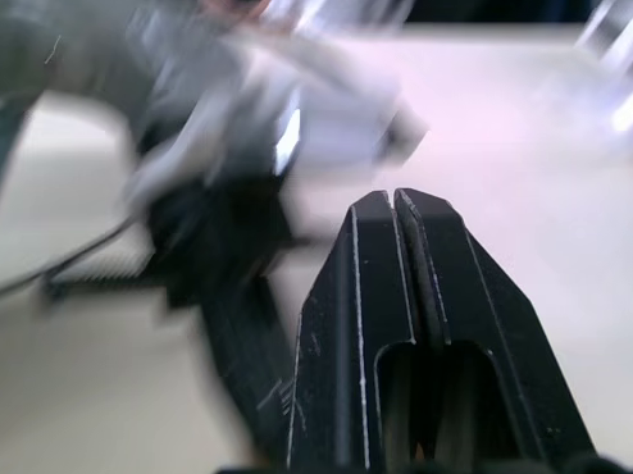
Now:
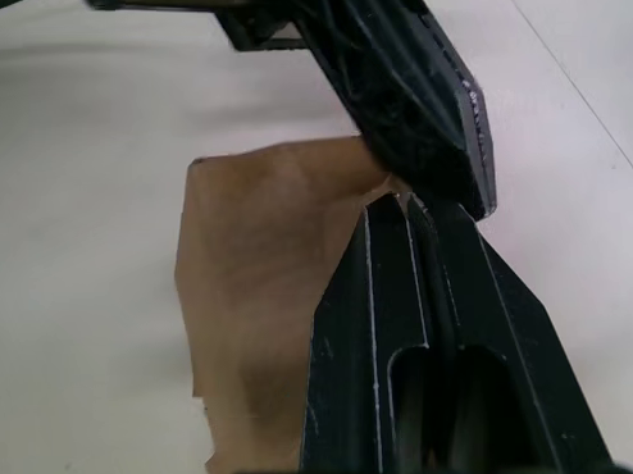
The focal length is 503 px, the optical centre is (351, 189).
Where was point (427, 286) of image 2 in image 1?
on the gripper
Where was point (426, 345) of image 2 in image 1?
on the gripper
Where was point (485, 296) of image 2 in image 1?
on the gripper
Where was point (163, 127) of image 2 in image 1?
hidden
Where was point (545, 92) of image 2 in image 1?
[564, 304]
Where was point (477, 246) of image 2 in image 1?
on the gripper
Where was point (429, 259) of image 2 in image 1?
on the gripper
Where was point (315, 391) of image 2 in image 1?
on the gripper
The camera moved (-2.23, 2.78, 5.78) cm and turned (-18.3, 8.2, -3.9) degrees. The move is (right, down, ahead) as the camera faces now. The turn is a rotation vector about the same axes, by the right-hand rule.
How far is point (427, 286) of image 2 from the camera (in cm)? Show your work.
Same point in image 1: it moves with the camera, so can't triangulate
Depth by eye ≈ 7.1 cm
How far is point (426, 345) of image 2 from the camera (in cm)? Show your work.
Same point in image 1: it moves with the camera, so can't triangulate
Depth by eye ≈ 6.1 cm
